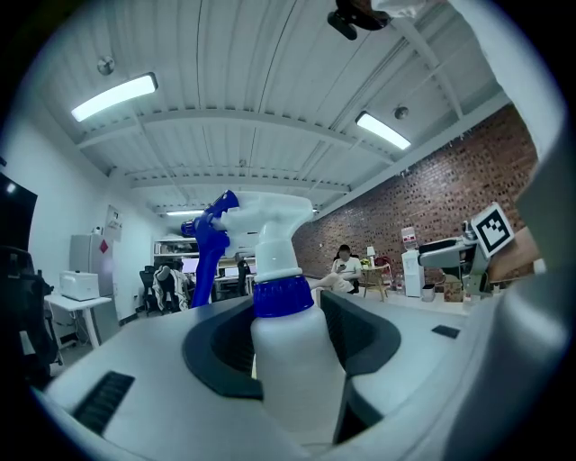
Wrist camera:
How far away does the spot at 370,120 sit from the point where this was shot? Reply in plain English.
The estimated depth of the spot at 370,120 from the camera is 46.8 in.

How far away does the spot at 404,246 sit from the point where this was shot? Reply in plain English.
The estimated depth of the spot at 404,246 from the camera is 82.9 in.

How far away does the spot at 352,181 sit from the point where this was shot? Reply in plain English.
The estimated depth of the spot at 352,181 from the camera is 135.7 in.

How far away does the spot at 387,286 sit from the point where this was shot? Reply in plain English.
The estimated depth of the spot at 387,286 from the camera is 95.2 in.

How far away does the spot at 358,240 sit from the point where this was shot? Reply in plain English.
The estimated depth of the spot at 358,240 from the camera is 135.8 in.

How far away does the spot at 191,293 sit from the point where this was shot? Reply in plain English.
The estimated depth of the spot at 191,293 from the camera is 79.3 in.

